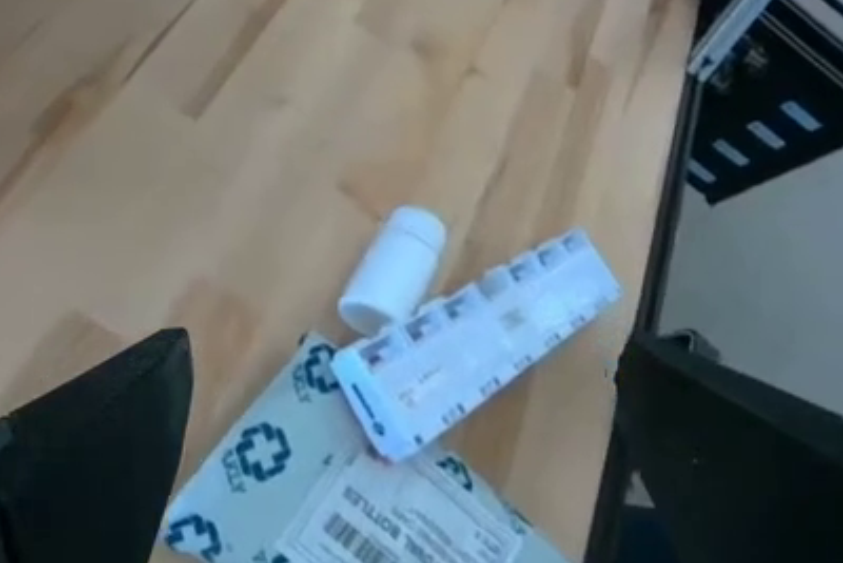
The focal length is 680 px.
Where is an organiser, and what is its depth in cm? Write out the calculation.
Pixel: (481, 338)
Edge pixels: (455, 291), (505, 384)
Apparent span = √((505 - 455)² + (384 - 291)²) = 106 px
Real span ≈ 5.5 cm
Depth = focal length · real span / apparent span = 680 · 5.5 / 106 = 35.3 cm
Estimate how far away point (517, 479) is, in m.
0.404
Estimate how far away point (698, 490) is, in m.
0.084
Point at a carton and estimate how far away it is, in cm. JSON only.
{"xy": [369, 534], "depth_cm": 30.9}
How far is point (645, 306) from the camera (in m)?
0.501
